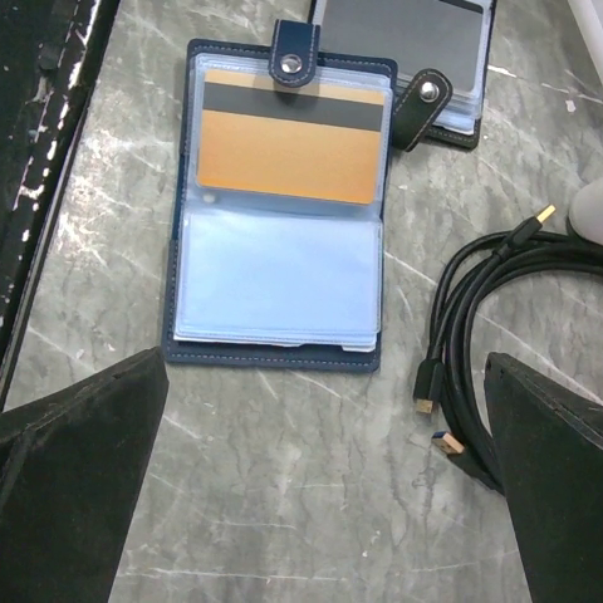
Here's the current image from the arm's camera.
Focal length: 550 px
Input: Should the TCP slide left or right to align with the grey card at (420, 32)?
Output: Right, no doubt.
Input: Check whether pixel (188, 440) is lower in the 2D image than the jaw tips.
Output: Yes.
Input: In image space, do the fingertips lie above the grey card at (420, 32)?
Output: No.
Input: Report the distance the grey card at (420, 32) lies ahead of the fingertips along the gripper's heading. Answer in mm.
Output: About 215 mm along the axis.
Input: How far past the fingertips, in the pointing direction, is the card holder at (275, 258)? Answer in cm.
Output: I'd say 10.0 cm.
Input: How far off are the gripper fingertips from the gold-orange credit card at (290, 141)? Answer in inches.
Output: About 5.8 in straight-line.
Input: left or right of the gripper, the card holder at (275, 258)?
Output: I'd say left.
